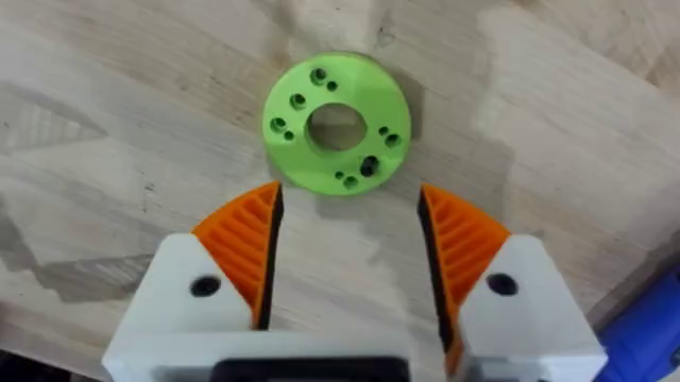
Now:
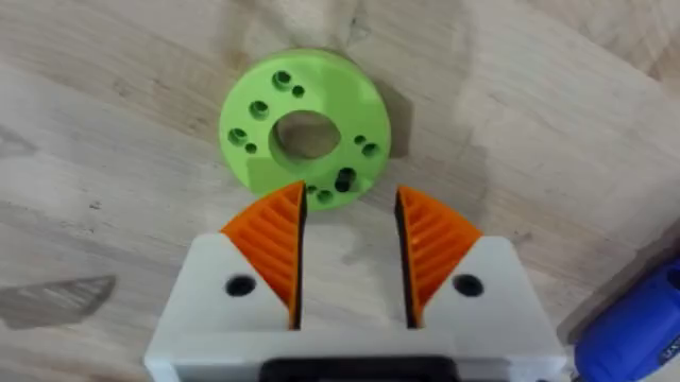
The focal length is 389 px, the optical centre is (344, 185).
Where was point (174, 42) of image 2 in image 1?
[230, 45]
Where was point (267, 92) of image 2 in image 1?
[305, 86]
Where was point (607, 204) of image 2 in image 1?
[615, 203]
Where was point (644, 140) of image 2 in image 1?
[647, 142]
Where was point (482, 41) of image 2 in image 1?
[494, 48]
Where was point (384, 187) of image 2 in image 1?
[403, 176]
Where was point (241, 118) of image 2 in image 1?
[282, 108]
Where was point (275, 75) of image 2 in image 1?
[313, 72]
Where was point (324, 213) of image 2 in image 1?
[349, 199]
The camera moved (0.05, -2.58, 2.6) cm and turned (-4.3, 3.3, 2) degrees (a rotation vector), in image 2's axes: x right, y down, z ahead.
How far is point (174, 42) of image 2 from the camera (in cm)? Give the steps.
Same point in image 1: (230, 45)
Lens distortion: small
Corrected for the turn = (230, 45) rotated by (4.3, -3.3, -2) degrees = (196, 13)
Disparity in y = 13 - 42 = -29 px
Pixels from centre = 13 - 185 = -172 px
Depth = (focal length * move down - pixels from centre * move ahead) / disparity = (389 * (-2.58) - (-172) * 2.6) / (-29) = (-1003.62 - (-447.2)) / (-29) = -556.42 / (-29) = 19.2 cm
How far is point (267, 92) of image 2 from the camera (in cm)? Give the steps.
Same point in image 1: (305, 86)
Lens distortion: small
Corrected for the turn = (305, 86) rotated by (4.3, -3.3, -2) degrees = (277, 55)
Disparity in y = 55 - 92 = -37 px
Pixels from centre = 55 - 185 = -130 px
Depth = (focal length * move down - pixels from centre * move ahead) / disparity = (389 * (-2.58) - (-130) * 2.6) / (-37) = (-1003.62 - (-338)) / (-37) = -665.62 / (-37) = 18.0 cm
